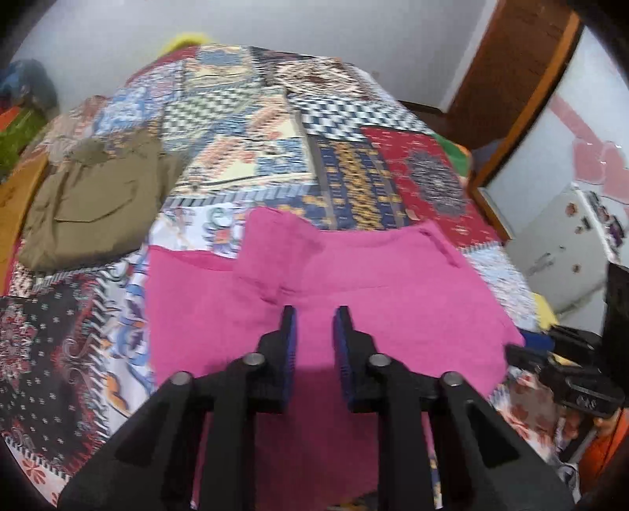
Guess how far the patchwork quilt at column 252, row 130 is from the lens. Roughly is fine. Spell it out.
Twenty-four centimetres
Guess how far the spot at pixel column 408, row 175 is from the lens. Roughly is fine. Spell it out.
Twenty-eight centimetres
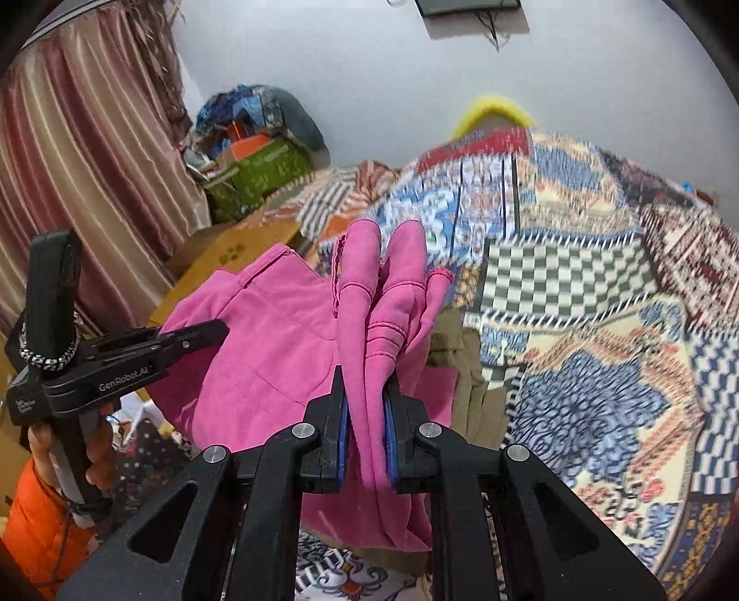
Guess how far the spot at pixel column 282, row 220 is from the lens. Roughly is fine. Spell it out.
Seventy-one centimetres
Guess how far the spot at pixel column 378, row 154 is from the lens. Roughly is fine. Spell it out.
One hundred thirty-one centimetres
